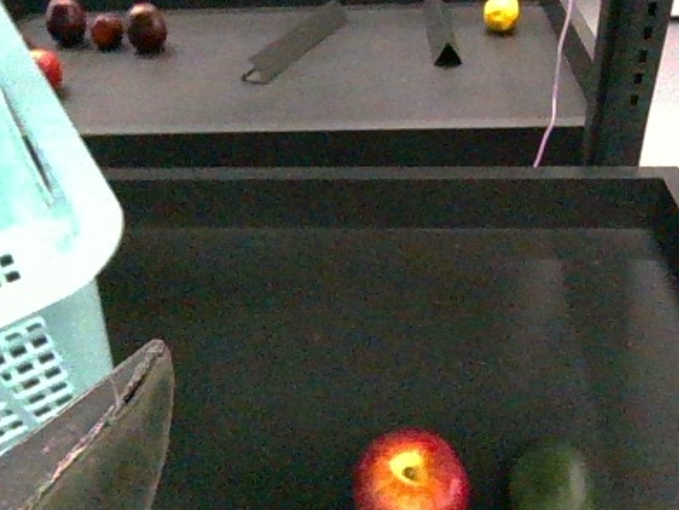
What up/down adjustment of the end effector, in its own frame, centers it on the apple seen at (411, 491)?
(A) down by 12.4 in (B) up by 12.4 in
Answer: (A) down by 12.4 in
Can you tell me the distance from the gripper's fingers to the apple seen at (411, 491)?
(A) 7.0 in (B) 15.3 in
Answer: (B) 15.3 in
